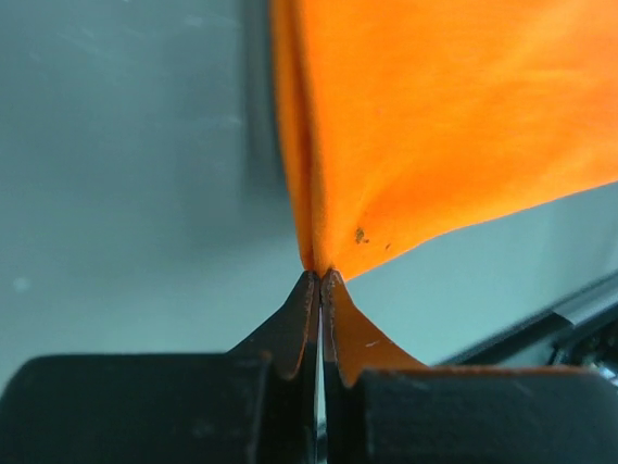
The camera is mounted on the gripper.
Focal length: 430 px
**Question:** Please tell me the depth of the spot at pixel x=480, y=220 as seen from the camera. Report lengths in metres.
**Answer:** ~0.199 m

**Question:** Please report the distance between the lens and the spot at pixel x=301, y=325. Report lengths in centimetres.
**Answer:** ~9.4 cm

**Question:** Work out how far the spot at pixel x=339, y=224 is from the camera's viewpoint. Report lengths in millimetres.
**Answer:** ~149 mm

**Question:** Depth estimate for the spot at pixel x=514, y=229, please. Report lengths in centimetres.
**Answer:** ~25.3 cm

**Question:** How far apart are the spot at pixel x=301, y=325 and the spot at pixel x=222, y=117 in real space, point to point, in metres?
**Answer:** ~0.074 m

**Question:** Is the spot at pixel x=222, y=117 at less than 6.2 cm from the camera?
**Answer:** no

